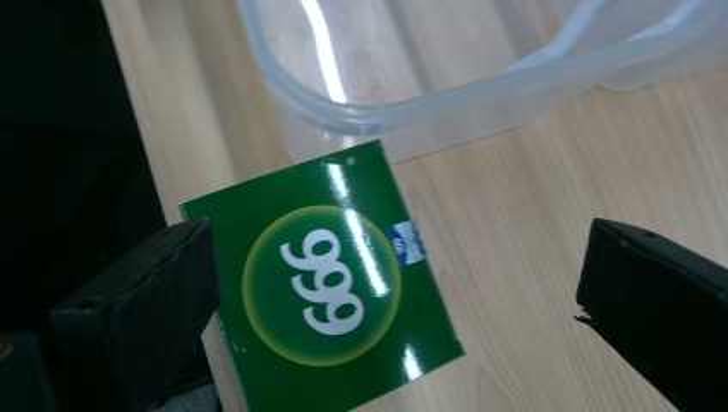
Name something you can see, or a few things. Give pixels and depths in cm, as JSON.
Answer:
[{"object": "green box", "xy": [332, 287], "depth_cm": 12.7}]

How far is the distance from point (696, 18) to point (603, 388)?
197 mm

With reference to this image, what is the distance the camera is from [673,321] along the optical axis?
6.5cm

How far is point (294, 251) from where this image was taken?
12.7 centimetres

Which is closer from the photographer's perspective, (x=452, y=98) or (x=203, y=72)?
(x=452, y=98)

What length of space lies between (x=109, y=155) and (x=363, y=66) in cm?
17.4

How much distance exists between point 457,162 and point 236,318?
160mm

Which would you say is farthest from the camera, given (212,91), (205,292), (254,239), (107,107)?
(107,107)

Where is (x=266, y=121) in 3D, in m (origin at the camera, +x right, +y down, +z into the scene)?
(-0.055, -0.048, 0.212)

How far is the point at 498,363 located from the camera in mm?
212

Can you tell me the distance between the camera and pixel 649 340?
7.0 centimetres

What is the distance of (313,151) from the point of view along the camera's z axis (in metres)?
0.213

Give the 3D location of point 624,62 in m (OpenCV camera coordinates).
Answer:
(0.103, -0.056, 0.146)

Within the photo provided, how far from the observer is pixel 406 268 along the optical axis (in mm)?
133

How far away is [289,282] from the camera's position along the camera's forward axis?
0.410 feet

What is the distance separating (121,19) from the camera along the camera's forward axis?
0.683 ft

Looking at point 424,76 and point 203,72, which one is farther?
point 424,76

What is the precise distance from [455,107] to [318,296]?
0.262 feet
